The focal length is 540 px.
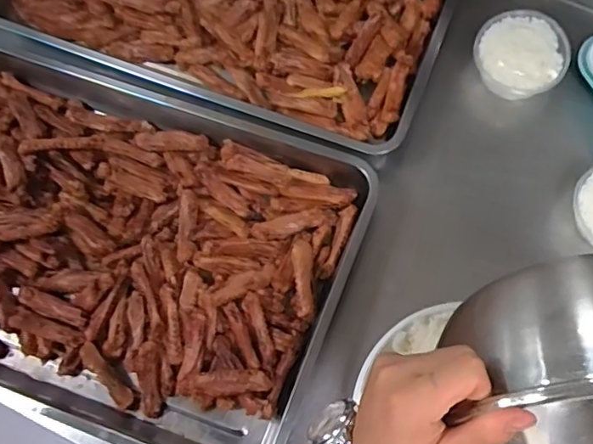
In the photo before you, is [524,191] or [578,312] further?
[524,191]

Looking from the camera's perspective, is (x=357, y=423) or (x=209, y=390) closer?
(x=357, y=423)

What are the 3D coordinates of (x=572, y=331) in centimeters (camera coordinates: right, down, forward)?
(19.1, 7.6, 35.7)

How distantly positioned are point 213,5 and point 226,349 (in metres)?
0.474

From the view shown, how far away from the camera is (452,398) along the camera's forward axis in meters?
0.288

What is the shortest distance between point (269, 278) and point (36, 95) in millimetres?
412

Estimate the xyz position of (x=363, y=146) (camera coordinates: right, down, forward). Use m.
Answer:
(0.085, -0.091, 0.688)

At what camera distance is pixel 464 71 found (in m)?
0.778

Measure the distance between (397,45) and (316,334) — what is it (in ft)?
1.309

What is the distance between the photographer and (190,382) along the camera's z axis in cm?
59.8

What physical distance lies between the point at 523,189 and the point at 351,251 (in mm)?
259

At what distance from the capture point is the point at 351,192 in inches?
26.20

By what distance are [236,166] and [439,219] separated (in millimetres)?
260

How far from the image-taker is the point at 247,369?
0.589m

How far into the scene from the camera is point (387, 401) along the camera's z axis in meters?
0.297

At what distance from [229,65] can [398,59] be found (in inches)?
8.91

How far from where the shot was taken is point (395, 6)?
771mm

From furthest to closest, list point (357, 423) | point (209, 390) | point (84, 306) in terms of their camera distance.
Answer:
point (84, 306) → point (209, 390) → point (357, 423)

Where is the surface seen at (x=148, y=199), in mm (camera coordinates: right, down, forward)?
(-179, -24, 687)

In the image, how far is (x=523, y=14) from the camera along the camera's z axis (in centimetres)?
71.9

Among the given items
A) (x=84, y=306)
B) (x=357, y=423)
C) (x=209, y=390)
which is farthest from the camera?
(x=84, y=306)

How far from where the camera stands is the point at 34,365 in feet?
2.169
